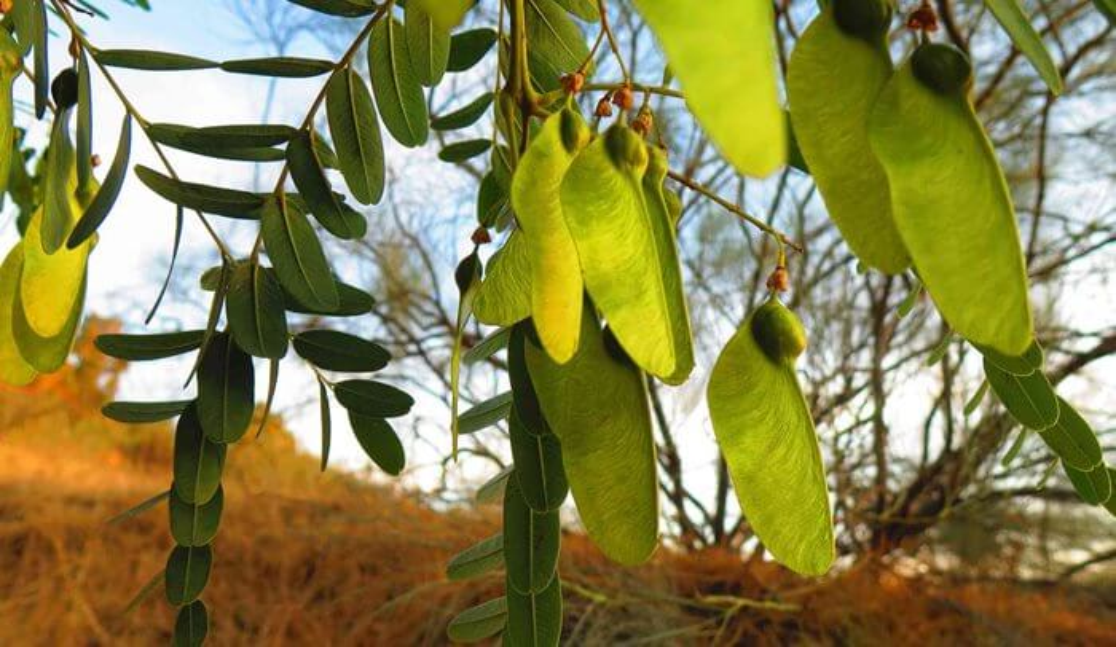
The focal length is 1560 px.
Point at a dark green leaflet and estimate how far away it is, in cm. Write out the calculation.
Position in the image: (85, 125)
Opposite edges: (83, 48), (85, 192)
Apparent span = √((85 - 83)² + (192 - 48)²) = 144 px
Physical span ≈ 3.5 cm
Distance = focal length × physical span / apparent span = 1560 × 3.5 / 144 = 37.9 cm
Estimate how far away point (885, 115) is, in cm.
24.2
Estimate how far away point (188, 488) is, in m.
0.392
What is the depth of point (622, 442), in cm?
27.1
